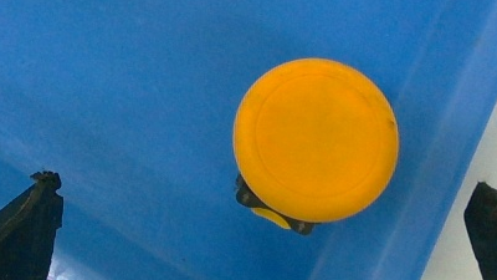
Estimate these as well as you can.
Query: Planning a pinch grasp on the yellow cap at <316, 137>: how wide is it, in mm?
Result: approx. 39 millimetres
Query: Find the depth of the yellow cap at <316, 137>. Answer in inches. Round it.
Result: approx. 5 inches
